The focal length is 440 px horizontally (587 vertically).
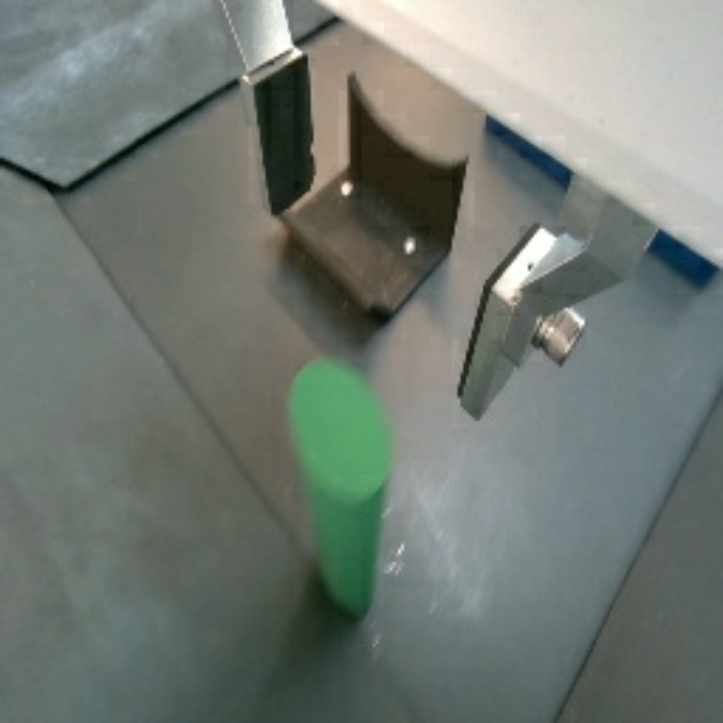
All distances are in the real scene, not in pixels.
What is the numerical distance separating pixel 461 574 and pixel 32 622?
21.9cm

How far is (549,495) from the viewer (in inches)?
11.56

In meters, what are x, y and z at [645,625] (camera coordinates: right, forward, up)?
(0.160, 0.239, -0.109)

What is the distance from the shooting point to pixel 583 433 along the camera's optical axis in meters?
0.312

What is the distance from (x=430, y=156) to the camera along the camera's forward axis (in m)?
0.346

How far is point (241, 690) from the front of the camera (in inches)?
7.54

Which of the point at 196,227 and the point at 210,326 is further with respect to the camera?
the point at 196,227

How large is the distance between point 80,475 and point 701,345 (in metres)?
0.432

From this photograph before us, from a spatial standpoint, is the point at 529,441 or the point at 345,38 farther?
the point at 345,38

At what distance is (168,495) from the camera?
0.794 feet

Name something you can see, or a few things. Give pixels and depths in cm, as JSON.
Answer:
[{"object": "dark fixture", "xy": [377, 216], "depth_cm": 39.3}]

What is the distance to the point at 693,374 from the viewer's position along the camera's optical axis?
1.088 ft

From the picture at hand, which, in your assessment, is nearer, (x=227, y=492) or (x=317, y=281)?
(x=227, y=492)

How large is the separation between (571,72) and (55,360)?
0.967 feet

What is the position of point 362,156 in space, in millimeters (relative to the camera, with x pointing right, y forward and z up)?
(9, 399, 139)

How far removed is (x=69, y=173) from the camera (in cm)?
41.5

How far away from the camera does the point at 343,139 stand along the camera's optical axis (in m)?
0.450

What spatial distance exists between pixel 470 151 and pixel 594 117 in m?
0.405
